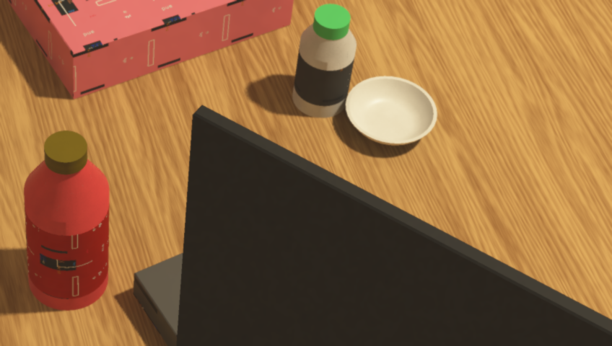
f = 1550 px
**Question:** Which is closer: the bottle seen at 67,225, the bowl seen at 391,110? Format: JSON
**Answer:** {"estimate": "bottle"}

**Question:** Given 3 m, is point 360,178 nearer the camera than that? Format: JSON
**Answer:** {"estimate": true}

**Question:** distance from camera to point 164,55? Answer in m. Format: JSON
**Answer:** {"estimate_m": 1.34}

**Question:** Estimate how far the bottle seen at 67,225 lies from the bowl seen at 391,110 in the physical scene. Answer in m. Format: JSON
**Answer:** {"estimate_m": 0.36}

